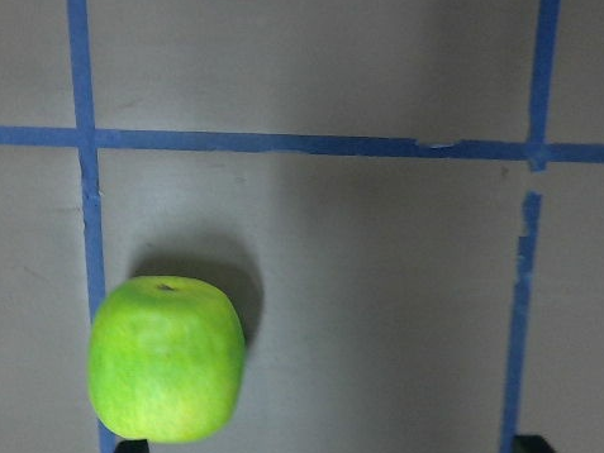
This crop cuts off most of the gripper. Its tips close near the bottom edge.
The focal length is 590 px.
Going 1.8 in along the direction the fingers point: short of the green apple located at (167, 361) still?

Yes

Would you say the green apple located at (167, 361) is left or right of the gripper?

left

